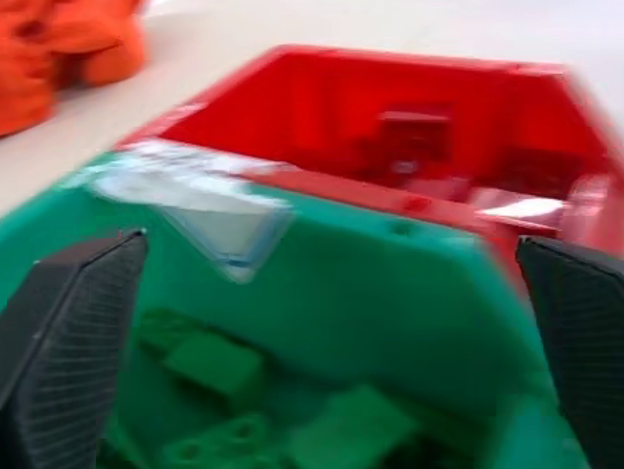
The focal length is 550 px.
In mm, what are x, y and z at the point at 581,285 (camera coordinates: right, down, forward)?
(39, 8, 81)

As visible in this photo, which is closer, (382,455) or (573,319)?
(573,319)

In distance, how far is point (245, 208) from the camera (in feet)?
0.577

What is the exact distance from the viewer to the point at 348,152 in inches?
11.62

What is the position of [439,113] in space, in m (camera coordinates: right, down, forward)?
(0.061, -0.058, 0.262)

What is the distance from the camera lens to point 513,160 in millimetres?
253

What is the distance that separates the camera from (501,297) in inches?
5.51

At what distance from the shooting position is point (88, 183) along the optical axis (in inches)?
7.92

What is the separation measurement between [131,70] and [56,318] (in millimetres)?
504

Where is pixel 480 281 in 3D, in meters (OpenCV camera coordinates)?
(0.042, 0.012, 0.141)

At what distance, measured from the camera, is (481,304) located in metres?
0.144

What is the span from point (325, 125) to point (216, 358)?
5.90 inches

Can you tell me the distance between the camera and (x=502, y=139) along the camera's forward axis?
0.253m

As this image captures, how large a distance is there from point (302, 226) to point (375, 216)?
0.023m

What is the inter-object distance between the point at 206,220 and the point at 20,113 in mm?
351

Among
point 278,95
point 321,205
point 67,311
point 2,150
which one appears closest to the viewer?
point 67,311

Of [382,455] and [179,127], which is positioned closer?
[382,455]

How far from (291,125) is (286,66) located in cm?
3.3

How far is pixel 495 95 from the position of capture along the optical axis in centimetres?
24.7

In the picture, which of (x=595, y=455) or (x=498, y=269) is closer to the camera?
(x=595, y=455)

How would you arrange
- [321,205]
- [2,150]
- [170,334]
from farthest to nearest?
[2,150] → [170,334] → [321,205]

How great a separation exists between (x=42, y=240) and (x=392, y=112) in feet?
0.558

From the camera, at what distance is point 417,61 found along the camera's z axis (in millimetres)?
261
